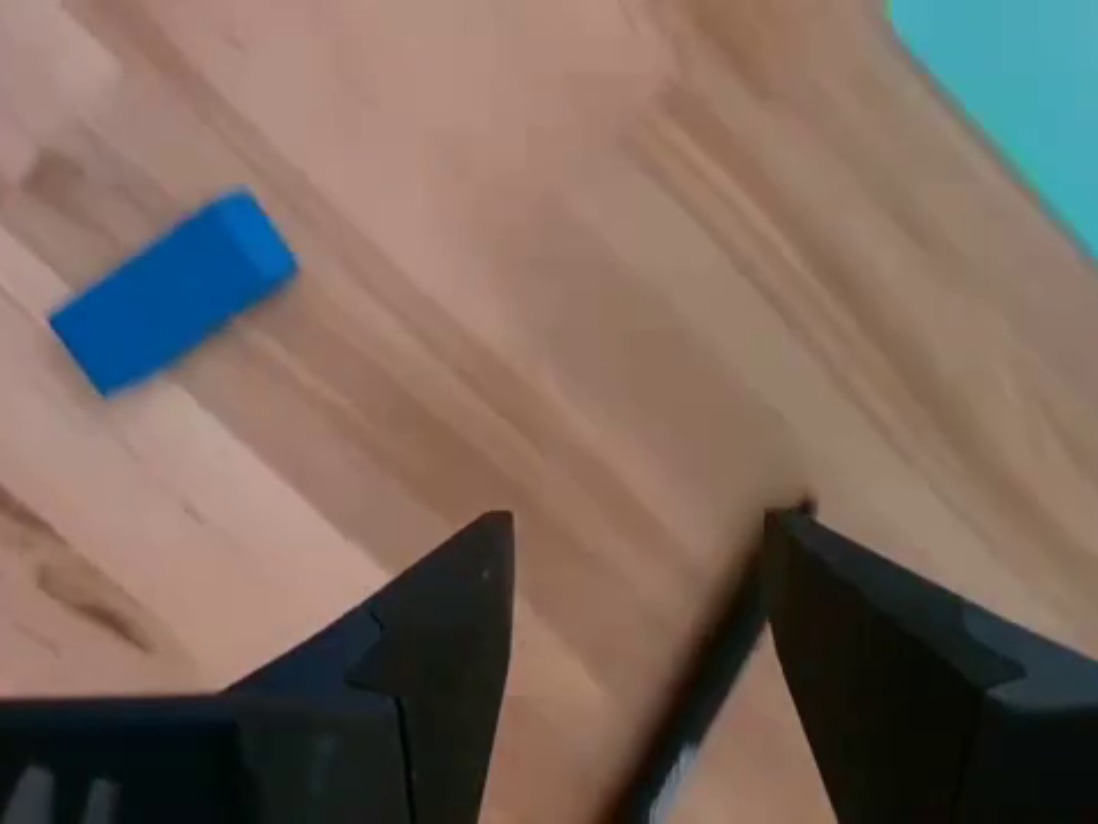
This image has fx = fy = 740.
width of the blue eraser	0.022 metres
the blue eraser overall length	0.051 metres
the blue eraser observed depth	0.155 metres
